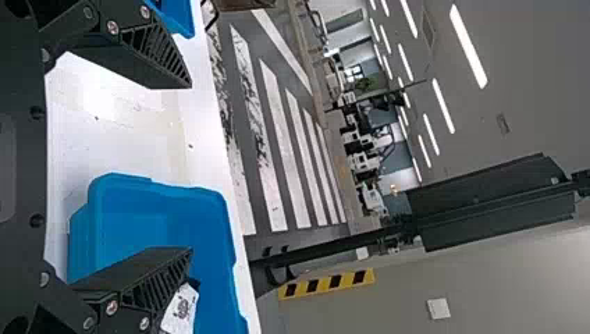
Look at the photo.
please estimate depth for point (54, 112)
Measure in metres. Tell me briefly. Point (54, 112) sits about 0.36 meters away.
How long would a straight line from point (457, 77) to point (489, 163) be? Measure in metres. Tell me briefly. The distance is about 1.55 meters.
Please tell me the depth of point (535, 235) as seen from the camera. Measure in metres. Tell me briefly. 2.01 meters.
